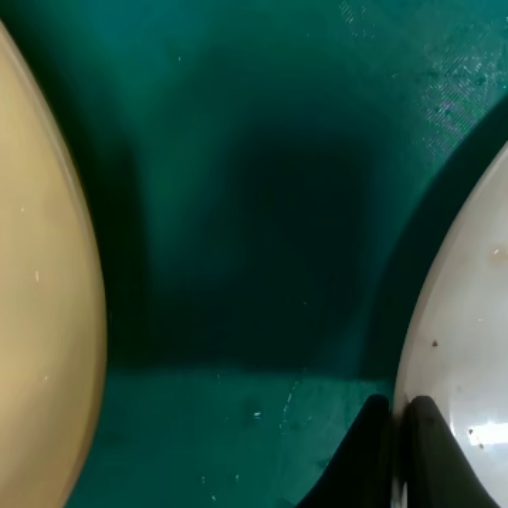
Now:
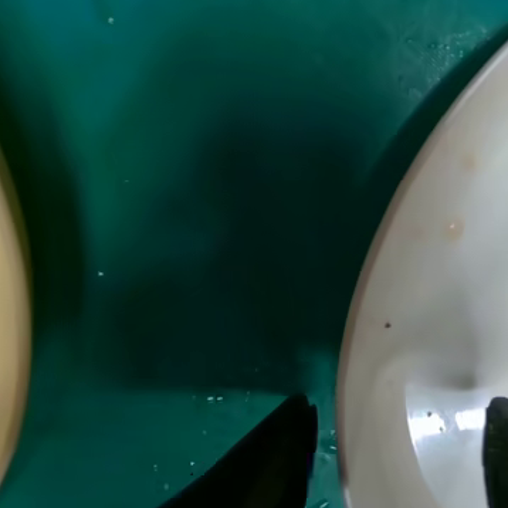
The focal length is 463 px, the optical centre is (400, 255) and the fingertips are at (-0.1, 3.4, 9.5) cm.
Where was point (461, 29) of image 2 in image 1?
[507, 67]
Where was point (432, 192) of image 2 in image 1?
[480, 219]
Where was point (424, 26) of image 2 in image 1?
[472, 63]
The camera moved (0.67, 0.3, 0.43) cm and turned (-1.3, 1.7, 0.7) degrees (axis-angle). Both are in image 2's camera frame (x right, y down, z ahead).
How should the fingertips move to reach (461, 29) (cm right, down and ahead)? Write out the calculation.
In image 1: (507, 67)
Lens distortion: small
Corrected for the turn = (507, 67) rotated by (1.3, -1.7, -0.7) degrees = (491, 55)
Parallax in x = 491 − 461 = 30 px
Pixels from centre = 491 − 400 = 91 px
Depth = (focal length × move right − pixels from centre × move ahead) / parallax = (463 × 0.67 − 91 × 0.43) / 30 = (310.21 − 39.13) / 30 = 271.08 / 30 = 9.0 cm
Right of the camera = (x − centre x) × depth / focal length = (461 − 400) × 9.0 / 463 = 1.2 cm
Down from the camera = (y − centre y) × depth / focal length = (29 − 255) × 9.0 / 463 = -4.4 cm
Offset = (right, down, depth) − fingertips = (1.2, -4.4, 9.0) − (-0.1, 3.4, 9.5) = (1.3, -7.8, -0.5) cm
Would the fingertips close on that exact spot? no
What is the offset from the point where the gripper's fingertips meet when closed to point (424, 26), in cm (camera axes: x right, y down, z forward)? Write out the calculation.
In image 1: (472, 63)
Lens distortion: small
Corrected for the turn = (472, 63) rotated by (1.3, -1.7, -0.7) degrees = (456, 51)
Parallax in x = 456 − 424 = 32 px
Pixels from centre = 456 − 400 = 56 px
Depth = (focal length × move right − pixels from centre × move ahead) / parallax = (463 × 0.67 − 56 × 0.43) / 32 = (310.21 − 24.08) / 32 = 286.13 / 32 = 8.9 cm
Right of the camera = (x − centre x) × depth / focal length = (424 − 400) × 8.9 / 463 = 0.5 cm
Down from the camera = (y − centre y) × depth / focal length = (26 − 255) × 8.9 / 463 = -4.4 cm
Offset = (right, down, depth) − fingertips = (0.5, -4.4, 8.9) − (-0.1, 3.4, 9.5) = (0.6, -7.8, -0.6) cm
Would the fingertips close on that exact spot? no
